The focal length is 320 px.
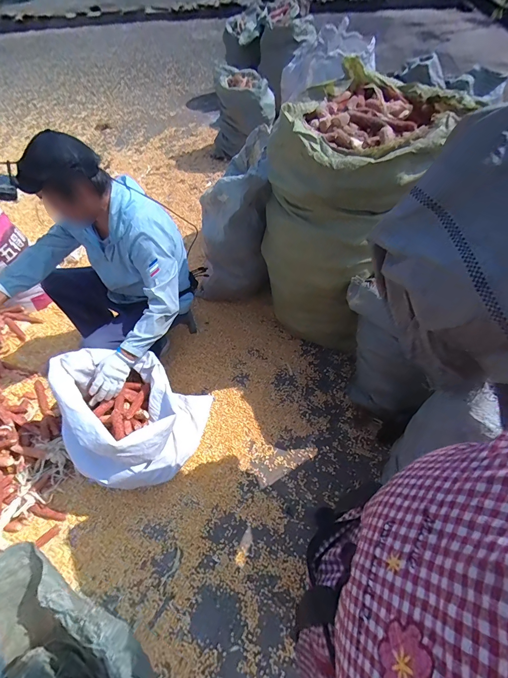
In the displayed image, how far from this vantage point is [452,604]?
18.1cm

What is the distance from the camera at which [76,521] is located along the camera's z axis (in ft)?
4.103

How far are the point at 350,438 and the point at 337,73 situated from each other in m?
1.559

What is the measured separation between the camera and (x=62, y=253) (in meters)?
1.262

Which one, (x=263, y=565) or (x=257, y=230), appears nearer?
(x=263, y=565)

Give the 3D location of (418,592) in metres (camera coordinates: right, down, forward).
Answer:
(0.105, 0.162, 0.206)

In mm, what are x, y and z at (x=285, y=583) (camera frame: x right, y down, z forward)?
(110, 841, 1109)

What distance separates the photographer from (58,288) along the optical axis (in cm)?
139.2

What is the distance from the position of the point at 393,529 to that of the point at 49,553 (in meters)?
1.442

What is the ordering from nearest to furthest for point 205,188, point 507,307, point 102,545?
point 507,307 < point 102,545 < point 205,188

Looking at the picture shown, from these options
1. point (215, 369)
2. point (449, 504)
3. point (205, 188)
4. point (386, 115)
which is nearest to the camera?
point (449, 504)

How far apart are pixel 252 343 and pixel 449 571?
149.4 cm

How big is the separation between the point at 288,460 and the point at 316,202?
0.988m

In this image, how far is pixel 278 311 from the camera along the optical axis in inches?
62.14

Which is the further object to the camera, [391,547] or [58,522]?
[58,522]

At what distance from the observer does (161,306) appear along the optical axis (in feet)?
3.666

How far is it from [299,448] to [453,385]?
0.796m

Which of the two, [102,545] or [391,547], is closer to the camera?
[391,547]

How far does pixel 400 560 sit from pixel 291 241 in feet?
3.528

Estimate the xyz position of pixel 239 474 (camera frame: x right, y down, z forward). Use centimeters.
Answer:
(-6.0, 55.3, 131.5)

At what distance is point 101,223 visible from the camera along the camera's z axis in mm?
1128

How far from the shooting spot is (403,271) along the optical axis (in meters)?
0.425

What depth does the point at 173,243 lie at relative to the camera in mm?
1166
